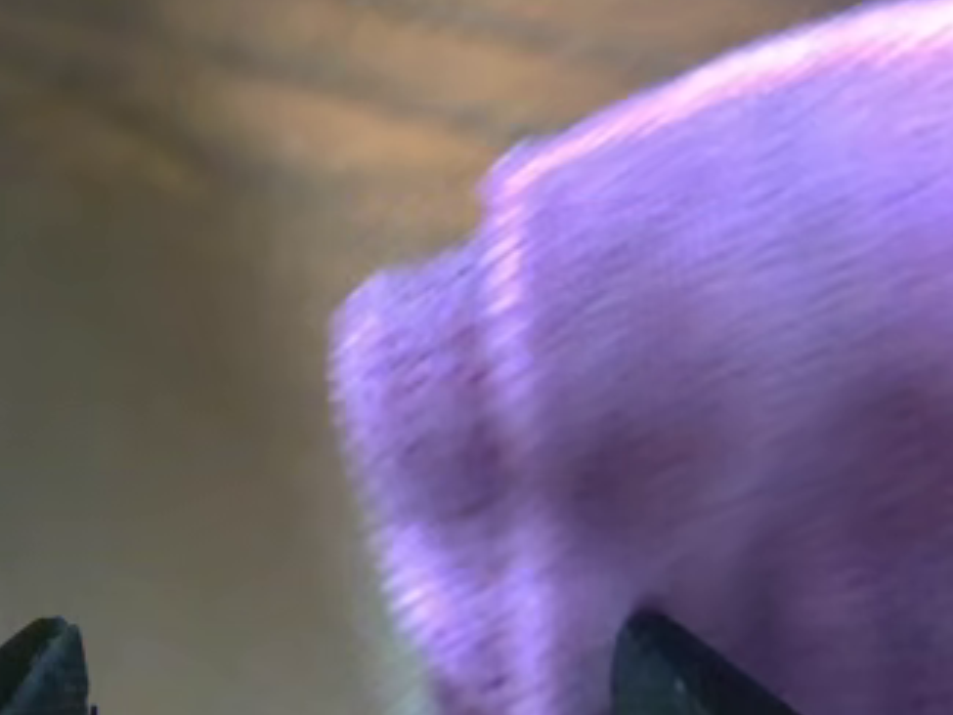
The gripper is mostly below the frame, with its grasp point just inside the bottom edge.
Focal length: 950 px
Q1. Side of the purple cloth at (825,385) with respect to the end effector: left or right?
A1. right

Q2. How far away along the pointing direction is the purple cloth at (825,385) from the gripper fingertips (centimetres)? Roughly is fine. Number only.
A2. 3

